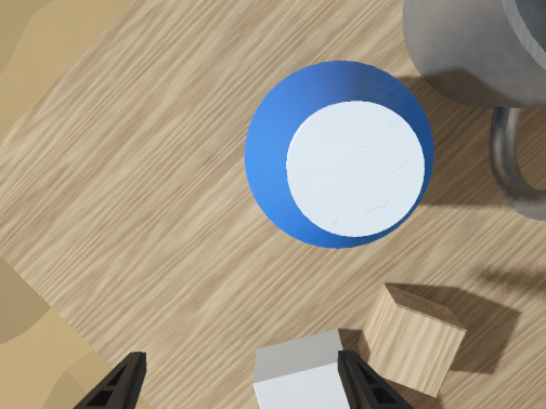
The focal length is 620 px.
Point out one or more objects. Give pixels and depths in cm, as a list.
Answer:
- mug (499, 53): 17.0 cm
- cube (411, 340): 25.1 cm
- bottle (339, 154): 13.7 cm

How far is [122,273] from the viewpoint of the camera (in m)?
0.28

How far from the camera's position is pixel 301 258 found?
0.28 meters

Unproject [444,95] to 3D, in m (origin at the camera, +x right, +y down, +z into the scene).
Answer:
(0.073, -0.046, 0.266)

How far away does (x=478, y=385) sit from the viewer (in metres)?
0.29

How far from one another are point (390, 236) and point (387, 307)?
0.03 m

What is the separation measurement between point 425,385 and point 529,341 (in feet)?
0.20

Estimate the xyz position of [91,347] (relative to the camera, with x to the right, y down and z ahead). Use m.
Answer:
(-0.084, 0.067, 0.287)

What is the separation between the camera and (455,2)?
7.29 inches

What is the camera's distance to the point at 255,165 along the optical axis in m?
0.17

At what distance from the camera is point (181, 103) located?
0.881 ft

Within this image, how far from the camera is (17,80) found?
0.27 m

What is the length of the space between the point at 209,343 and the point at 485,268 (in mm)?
128

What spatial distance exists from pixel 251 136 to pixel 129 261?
12.9cm

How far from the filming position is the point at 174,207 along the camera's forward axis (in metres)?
0.28
